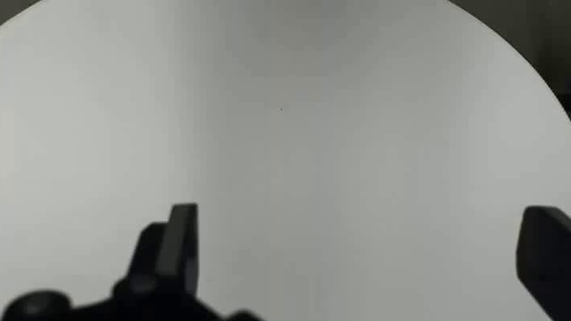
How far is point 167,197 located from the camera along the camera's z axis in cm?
59.1

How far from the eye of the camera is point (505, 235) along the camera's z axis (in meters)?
0.653

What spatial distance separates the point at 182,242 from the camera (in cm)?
13.3

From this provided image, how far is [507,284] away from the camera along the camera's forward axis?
681 millimetres

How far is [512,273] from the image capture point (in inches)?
26.58
